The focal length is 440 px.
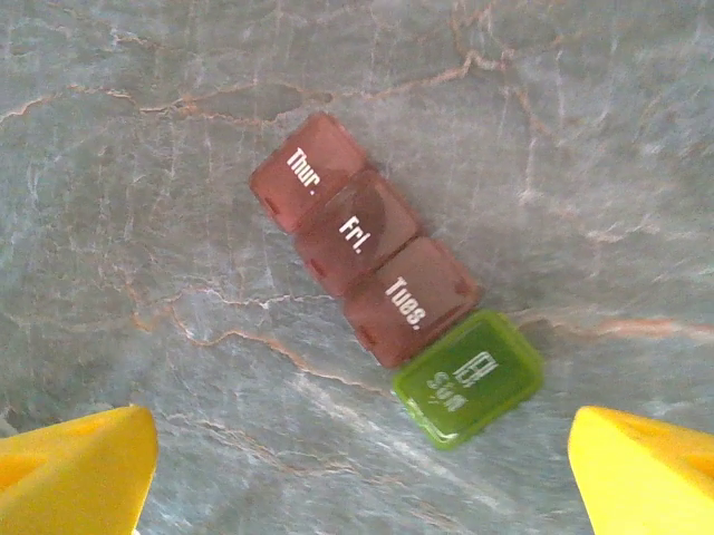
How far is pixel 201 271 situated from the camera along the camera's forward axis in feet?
0.624

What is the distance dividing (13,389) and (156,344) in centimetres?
9.6

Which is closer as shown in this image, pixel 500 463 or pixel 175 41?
pixel 500 463

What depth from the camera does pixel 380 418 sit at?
163 millimetres

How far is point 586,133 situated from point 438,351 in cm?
8.8

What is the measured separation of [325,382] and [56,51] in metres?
0.218

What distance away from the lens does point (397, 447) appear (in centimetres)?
16.0

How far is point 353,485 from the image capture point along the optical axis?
6.50 inches

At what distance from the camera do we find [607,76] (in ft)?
0.468

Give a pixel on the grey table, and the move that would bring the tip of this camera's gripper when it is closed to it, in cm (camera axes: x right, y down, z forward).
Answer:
[134, 167], offset (-10.7, -8.0, 11.0)

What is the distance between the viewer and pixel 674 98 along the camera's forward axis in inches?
5.38

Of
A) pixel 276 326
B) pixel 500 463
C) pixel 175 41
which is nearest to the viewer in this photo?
pixel 500 463

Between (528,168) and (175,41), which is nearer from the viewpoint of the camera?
(528,168)

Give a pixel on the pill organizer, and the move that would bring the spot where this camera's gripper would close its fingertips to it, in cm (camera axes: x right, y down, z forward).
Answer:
(391, 292), offset (0.9, -2.6, 4.7)

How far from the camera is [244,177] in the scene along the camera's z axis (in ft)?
0.606

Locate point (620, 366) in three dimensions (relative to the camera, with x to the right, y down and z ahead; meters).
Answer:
(0.083, 0.033, 0.139)

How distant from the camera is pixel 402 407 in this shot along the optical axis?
160 millimetres

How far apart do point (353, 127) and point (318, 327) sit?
0.079 m

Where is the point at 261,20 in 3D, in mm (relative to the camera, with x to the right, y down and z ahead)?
(-43, -104, 185)
